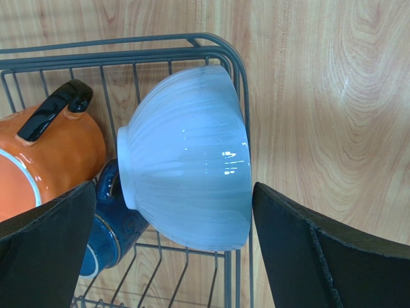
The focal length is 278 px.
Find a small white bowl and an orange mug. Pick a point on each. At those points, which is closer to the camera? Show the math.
Small white bowl: at (187, 157), depth ~ 13.4 cm
Orange mug: at (27, 163), depth ~ 18.4 cm
Depths: 13.4 < 18.4
Closer: small white bowl
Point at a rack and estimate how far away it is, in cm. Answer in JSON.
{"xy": [91, 46], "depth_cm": 25.3}
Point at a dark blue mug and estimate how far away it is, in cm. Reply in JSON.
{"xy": [110, 234], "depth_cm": 21.9}
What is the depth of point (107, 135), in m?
0.28
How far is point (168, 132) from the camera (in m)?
0.14
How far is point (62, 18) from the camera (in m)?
0.25
